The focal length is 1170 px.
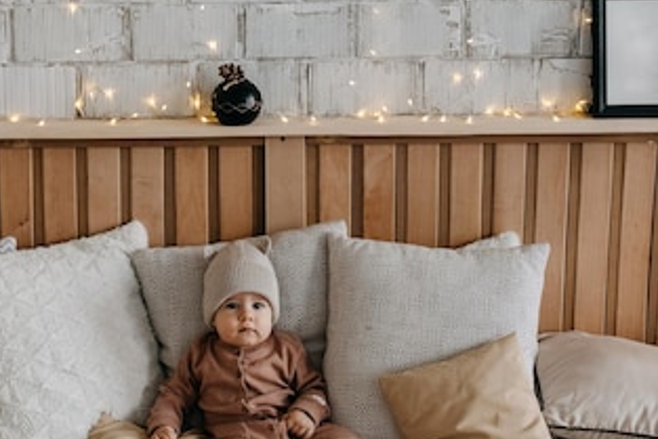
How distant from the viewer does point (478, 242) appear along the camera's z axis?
281 centimetres

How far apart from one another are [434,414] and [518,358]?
22 cm

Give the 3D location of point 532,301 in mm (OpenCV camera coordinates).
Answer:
(446, 179, 2627)

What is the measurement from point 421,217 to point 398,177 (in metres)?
0.11

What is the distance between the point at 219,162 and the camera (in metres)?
2.77

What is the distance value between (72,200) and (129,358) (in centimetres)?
43

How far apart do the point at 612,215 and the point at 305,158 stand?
0.75 metres

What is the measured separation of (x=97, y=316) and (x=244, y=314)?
0.33 meters

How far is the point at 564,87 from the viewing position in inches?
111

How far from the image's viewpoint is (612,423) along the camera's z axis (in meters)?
2.52

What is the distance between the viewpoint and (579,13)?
2.79 metres

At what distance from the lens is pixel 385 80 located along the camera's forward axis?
2.79 metres

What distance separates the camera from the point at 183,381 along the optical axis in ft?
8.46

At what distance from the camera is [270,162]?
9.01 feet

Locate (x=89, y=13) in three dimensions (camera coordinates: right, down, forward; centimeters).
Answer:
(-56, -48, 269)

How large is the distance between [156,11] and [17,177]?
0.51 metres

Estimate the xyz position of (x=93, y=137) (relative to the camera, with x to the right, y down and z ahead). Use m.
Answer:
(-0.54, -0.19, 2.69)

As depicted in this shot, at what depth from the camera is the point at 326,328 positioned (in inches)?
105
